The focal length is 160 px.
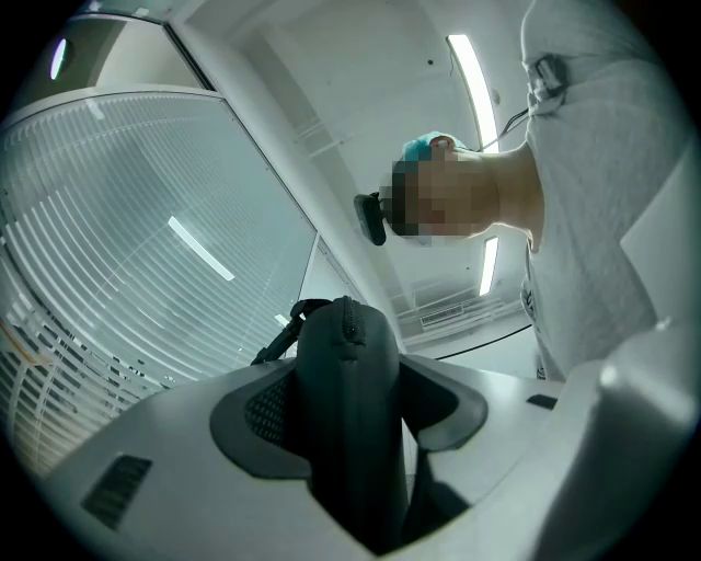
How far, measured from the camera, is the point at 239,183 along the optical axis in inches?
21.85

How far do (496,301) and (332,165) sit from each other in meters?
3.635

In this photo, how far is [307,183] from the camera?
119.4 cm

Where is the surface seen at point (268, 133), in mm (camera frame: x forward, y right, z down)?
(825, -548, -968)

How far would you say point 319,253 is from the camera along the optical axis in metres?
1.120

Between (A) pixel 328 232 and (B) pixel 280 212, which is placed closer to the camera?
(B) pixel 280 212

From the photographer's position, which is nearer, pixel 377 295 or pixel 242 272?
pixel 242 272

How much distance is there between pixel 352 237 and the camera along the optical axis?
1977 mm

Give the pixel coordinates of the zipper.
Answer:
[348, 323]

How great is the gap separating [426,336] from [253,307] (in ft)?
10.436

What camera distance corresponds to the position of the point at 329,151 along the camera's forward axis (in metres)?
1.467

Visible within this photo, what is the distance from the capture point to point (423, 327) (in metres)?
2.951

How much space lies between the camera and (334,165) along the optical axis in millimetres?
1573

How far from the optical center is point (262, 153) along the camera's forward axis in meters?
0.737

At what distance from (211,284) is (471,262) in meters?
3.242

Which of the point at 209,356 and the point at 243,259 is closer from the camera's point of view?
the point at 209,356

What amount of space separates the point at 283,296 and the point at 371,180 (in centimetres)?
163.4

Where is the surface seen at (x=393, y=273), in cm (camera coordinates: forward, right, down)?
(260.6, 68.7, -6.9)
